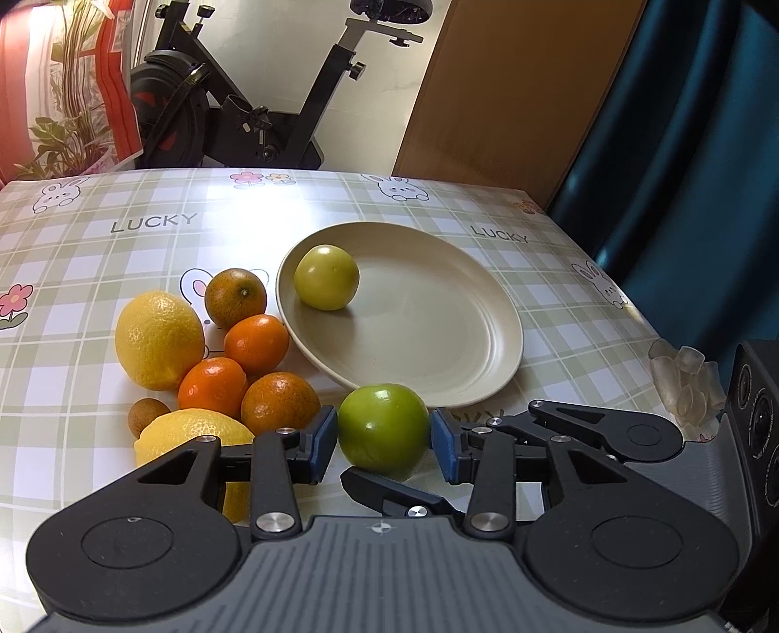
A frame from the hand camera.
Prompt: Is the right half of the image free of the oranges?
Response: yes

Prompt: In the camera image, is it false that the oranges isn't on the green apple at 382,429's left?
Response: yes

